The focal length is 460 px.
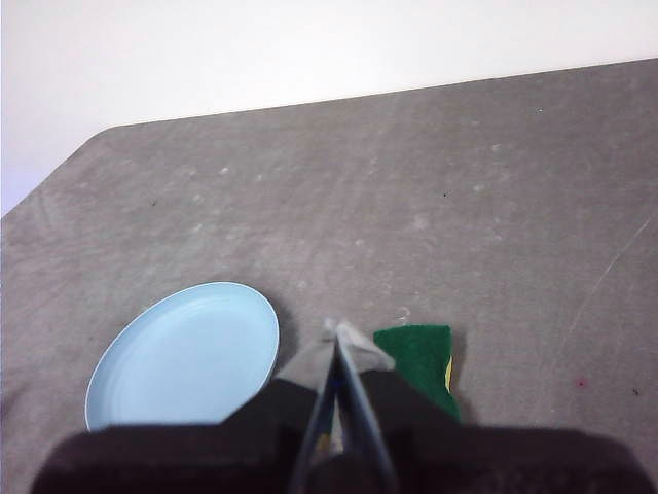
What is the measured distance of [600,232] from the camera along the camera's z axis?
46.3cm

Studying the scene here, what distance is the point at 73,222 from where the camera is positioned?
2.470 feet

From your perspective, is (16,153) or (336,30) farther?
(16,153)

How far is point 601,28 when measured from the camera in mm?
644

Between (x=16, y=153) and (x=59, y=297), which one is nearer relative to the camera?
(x=59, y=297)

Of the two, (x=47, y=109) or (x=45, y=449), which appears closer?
(x=45, y=449)

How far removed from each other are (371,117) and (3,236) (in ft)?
2.123

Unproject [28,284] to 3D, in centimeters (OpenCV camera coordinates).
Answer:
(-43.9, 5.5, 66.2)

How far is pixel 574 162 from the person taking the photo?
54.6 cm

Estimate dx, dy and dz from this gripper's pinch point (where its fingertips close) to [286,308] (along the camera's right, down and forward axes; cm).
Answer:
(-5.5, 4.2, 36.8)

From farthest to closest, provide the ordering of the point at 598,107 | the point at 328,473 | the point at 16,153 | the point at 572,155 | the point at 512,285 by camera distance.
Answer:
1. the point at 16,153
2. the point at 598,107
3. the point at 572,155
4. the point at 512,285
5. the point at 328,473

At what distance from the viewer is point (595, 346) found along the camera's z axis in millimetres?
382

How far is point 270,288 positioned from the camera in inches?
20.85

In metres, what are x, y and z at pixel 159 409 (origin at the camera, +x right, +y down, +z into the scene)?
(-0.171, 0.157, 0.448)

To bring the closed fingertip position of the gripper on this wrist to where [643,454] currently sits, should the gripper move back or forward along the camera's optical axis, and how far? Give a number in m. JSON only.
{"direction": "forward", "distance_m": 0.186}

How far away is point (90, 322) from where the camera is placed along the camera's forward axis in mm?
569

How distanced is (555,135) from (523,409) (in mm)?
374

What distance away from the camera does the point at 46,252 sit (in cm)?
71.1

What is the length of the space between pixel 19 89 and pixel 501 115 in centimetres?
95.8

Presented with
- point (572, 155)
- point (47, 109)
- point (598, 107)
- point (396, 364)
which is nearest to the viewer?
point (396, 364)

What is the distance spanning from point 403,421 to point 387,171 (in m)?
0.570

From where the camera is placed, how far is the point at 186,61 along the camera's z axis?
84.0cm

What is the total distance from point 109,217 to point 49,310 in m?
0.183

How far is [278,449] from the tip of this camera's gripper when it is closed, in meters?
0.077

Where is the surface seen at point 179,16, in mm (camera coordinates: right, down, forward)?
(-265, -384, 782)

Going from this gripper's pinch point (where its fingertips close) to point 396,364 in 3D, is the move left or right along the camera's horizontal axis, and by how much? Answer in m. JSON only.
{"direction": "right", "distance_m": 0.049}

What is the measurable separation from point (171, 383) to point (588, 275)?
41.5 centimetres
